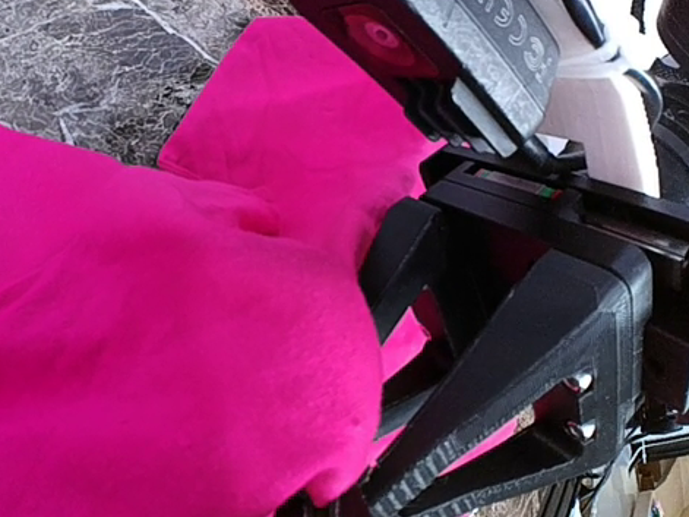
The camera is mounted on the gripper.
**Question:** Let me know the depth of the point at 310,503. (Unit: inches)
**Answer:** 3.2

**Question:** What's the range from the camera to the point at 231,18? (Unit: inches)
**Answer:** 10.3

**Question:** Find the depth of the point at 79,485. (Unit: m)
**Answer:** 0.083

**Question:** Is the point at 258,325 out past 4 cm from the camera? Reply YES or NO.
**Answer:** YES

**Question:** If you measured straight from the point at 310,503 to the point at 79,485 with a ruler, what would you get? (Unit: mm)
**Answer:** 46

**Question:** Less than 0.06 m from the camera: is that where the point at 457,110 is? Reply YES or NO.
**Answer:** NO

